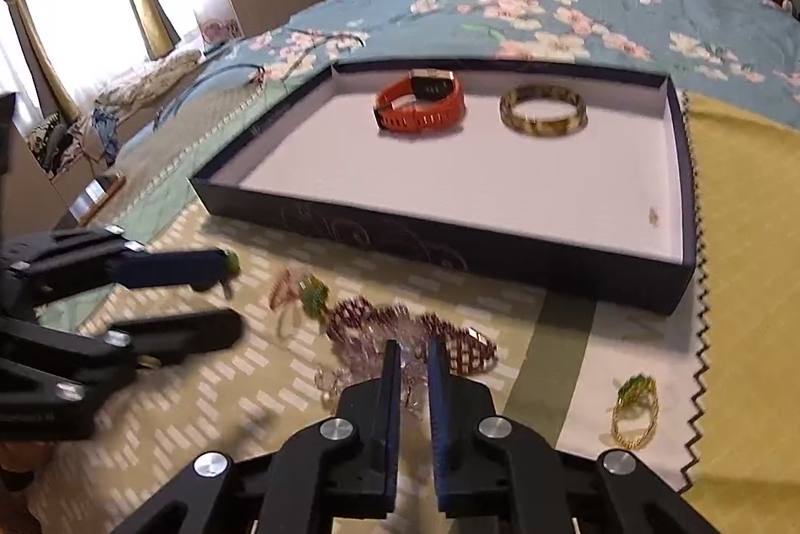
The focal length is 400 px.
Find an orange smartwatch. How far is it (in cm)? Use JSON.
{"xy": [439, 107], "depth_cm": 26.5}
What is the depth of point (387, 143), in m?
0.280
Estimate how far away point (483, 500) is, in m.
0.067
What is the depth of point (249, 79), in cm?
78.7
